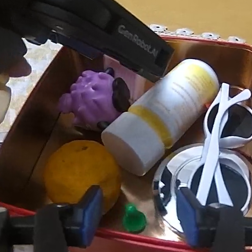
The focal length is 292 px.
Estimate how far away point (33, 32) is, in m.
0.136
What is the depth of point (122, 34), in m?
0.130
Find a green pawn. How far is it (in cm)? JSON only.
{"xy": [133, 217], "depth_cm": 20.0}
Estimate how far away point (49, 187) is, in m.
0.182
